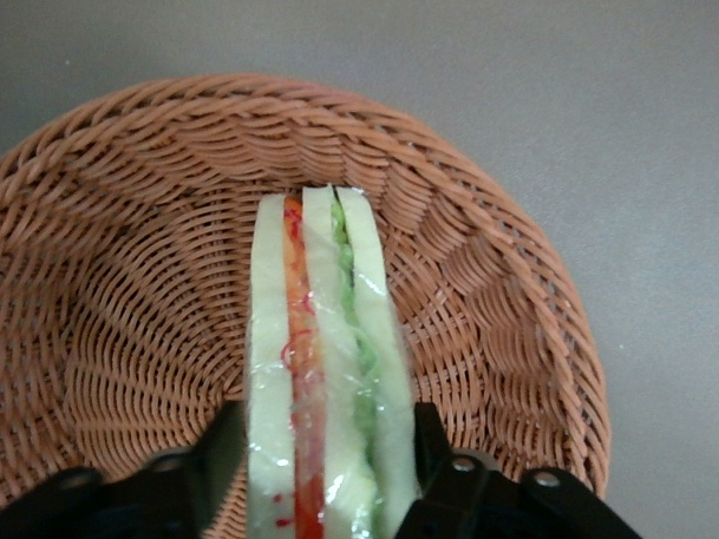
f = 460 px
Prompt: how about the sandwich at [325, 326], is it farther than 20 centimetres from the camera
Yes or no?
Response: No

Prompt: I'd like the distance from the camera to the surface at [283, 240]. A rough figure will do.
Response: Around 16 centimetres.

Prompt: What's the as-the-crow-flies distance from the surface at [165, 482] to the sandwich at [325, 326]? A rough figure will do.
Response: The distance is about 6 centimetres.

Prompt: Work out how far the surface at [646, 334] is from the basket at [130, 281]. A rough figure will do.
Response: Around 25 centimetres, point to point.

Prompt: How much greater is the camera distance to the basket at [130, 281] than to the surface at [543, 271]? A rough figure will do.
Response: 6 centimetres behind.

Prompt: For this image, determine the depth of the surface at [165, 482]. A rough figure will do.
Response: Roughly 11 centimetres from the viewpoint.

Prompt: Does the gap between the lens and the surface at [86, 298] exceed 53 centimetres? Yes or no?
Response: No

